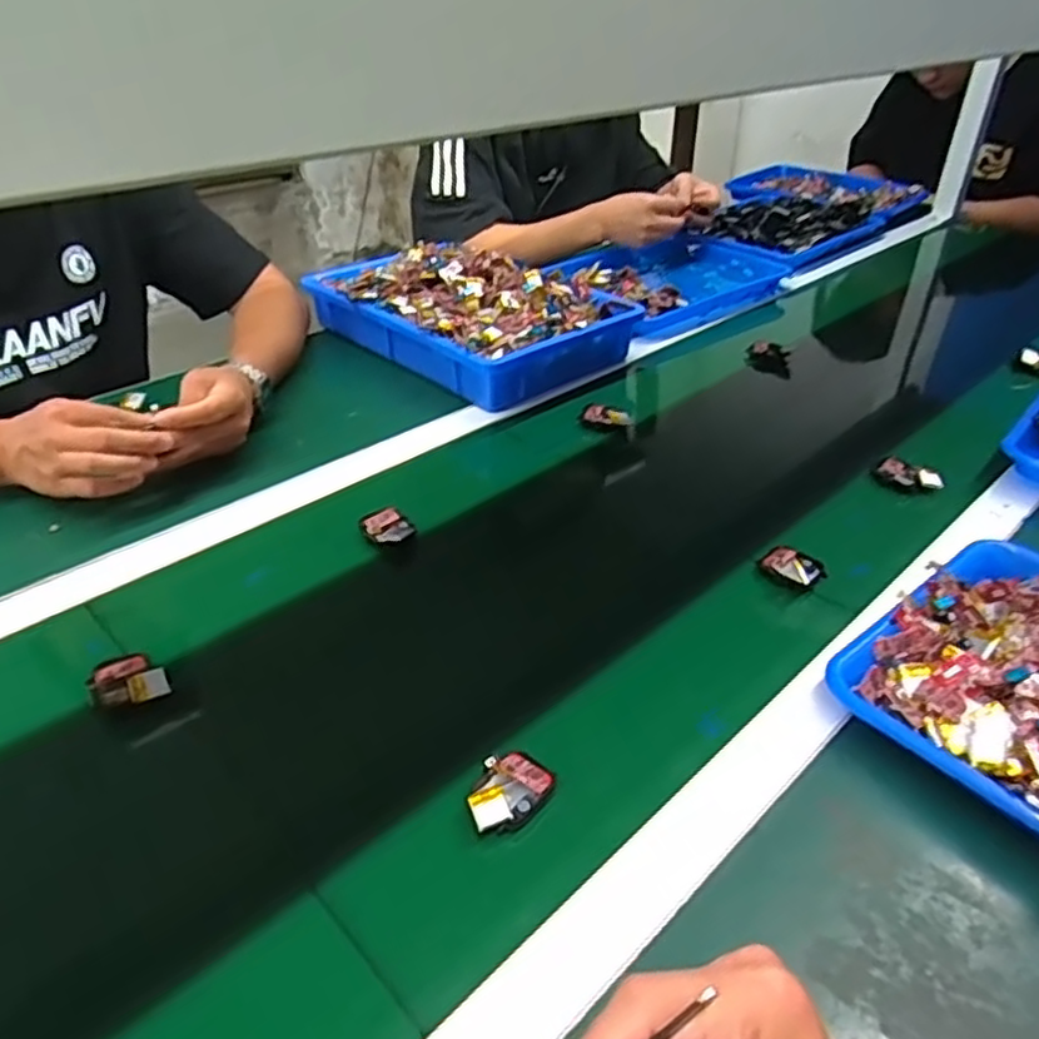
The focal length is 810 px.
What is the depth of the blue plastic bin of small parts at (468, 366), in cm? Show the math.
Edge pixels: (302, 284), (627, 353)
True size ≈ 39.9 cm
Size in pixels = sqrt((627 - 302)^2 + (353 - 284)^2) = 332 px
Depth = focal length * true size / size in pixels = 810 * 39.9 / 332 = 97.3 cm
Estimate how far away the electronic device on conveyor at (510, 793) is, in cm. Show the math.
Edge pixels: (468, 795), (550, 795)
True size ≈ 4.7 cm
Size in pixels = 550 - 468 = 82 px
Depth = focal length * true size / size in pixels = 810 * 4.7 / 82 = 46.4 cm
